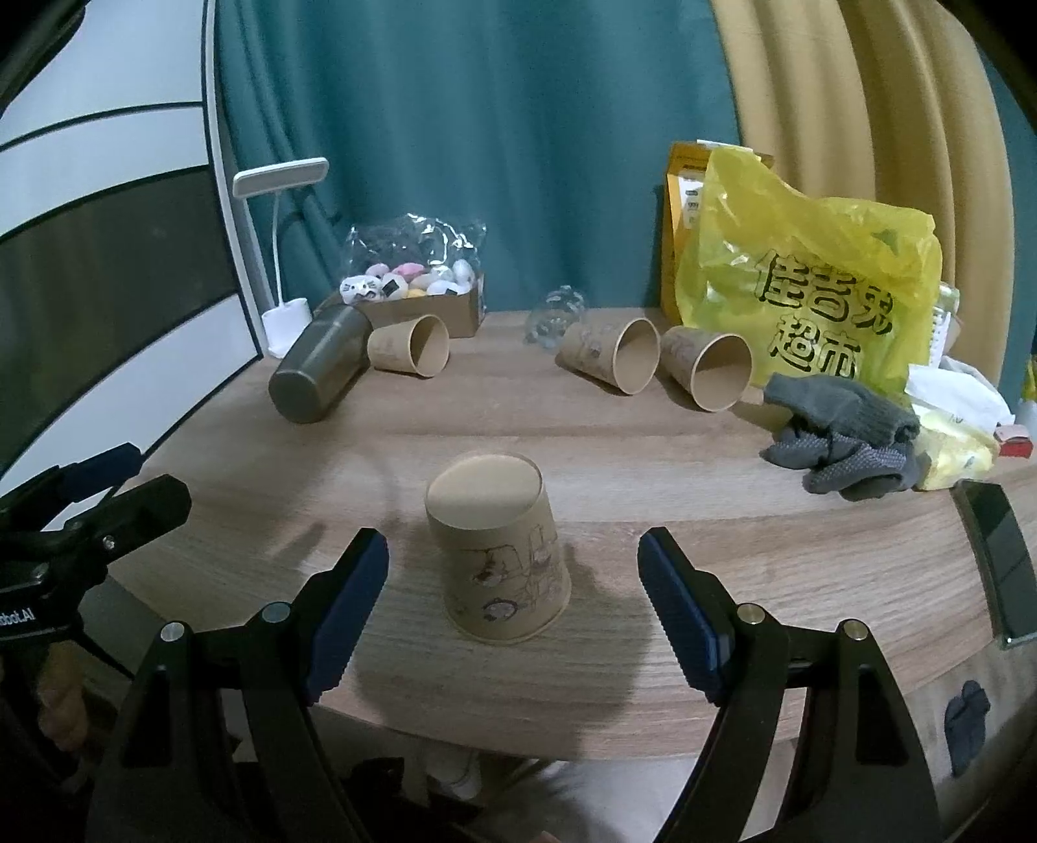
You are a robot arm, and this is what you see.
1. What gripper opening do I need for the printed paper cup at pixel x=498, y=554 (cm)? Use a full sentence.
From the image, the width of the printed paper cup at pixel x=498, y=554 is estimated at 5.2 cm.
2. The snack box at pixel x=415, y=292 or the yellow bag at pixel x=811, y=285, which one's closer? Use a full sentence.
The nearer to the camera, of the yellow bag at pixel x=811, y=285 and the snack box at pixel x=415, y=292, is the yellow bag.
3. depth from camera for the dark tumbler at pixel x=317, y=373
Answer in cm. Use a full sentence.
Relative to the camera, the dark tumbler at pixel x=317, y=373 sits at a depth of 37.2 cm.
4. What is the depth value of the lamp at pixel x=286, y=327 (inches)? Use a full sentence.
The lamp at pixel x=286, y=327 has a depth from the camera of 23.1 in.
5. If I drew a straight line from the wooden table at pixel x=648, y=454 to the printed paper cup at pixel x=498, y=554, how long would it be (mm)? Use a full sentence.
The distance of the wooden table at pixel x=648, y=454 from the printed paper cup at pixel x=498, y=554 is about 183 mm.
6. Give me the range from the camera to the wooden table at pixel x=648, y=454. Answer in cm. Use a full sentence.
Seen from the camera, the wooden table at pixel x=648, y=454 lies at a depth of 29.7 cm.
